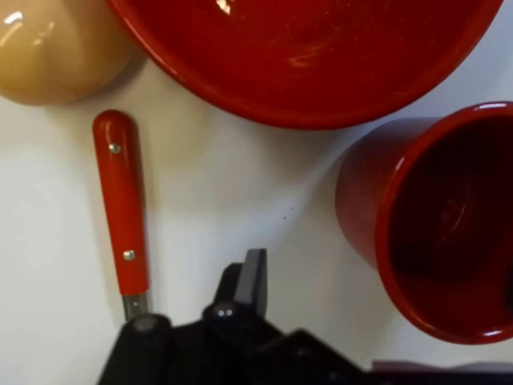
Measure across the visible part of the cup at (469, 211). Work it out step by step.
True size ≈ 8.7 cm
Endpoints: (451, 114), (495, 341)
Size in the image = √((495 - 451)² + (341 - 114)²) = 231 px
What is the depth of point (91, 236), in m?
0.22
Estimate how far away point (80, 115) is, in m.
0.21
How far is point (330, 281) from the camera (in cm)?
24.6
